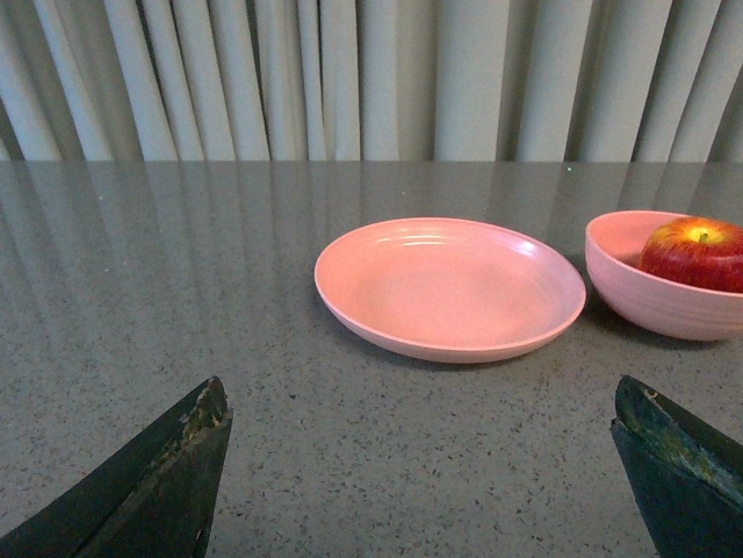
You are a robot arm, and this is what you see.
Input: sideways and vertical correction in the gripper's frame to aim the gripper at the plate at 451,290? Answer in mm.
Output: Right 54 mm, down 115 mm
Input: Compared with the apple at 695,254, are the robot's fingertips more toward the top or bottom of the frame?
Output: Bottom
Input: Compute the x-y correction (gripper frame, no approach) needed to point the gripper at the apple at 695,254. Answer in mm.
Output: Right 203 mm, down 62 mm
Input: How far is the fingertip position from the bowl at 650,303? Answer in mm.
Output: 240 mm
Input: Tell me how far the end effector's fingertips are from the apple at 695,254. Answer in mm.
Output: 286 mm
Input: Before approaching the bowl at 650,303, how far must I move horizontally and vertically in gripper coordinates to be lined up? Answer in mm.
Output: Right 161 mm, down 80 mm
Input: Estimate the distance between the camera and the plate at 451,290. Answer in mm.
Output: 362 mm
